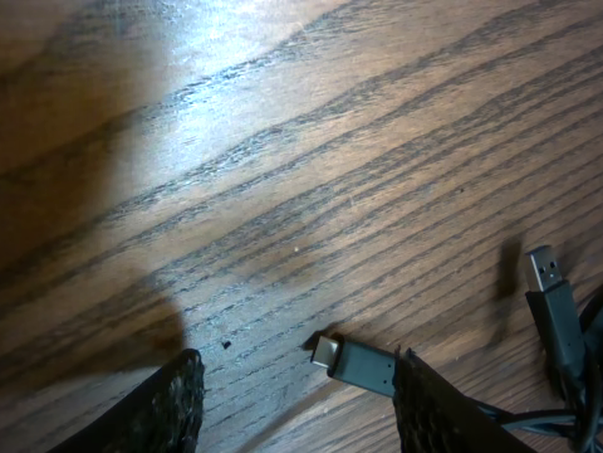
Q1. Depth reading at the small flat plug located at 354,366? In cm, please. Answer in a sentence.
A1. The scene depth at the small flat plug located at 354,366 is 12.3 cm.

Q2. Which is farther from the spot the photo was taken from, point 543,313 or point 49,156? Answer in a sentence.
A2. Of point 543,313 and point 49,156, the more remote from the camera is point 543,313.

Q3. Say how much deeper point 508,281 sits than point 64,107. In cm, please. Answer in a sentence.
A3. Depth-wise, point 508,281 exceeds point 64,107 by 7.3 cm.

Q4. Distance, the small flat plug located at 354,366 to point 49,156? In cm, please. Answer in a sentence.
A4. The straight-line distance between the small flat plug located at 354,366 and point 49,156 is 9.6 cm.

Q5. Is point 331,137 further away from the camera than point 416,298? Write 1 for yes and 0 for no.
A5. 0

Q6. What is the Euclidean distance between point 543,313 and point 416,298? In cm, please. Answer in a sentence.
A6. Point 543,313 and point 416,298 are 5.4 cm apart.

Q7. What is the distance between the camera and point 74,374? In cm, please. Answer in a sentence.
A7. From the viewpoint of this photo, point 74,374 is 9.0 cm away.

